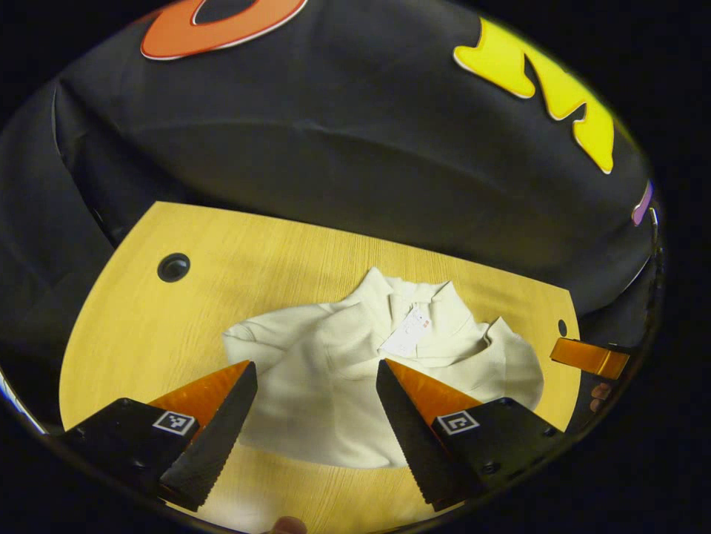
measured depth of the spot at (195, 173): 0.27 m
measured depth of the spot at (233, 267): 0.26 m
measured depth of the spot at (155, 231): 0.27 m
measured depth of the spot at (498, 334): 0.27 m
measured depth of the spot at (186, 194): 0.30 m
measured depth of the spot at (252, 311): 0.23 m
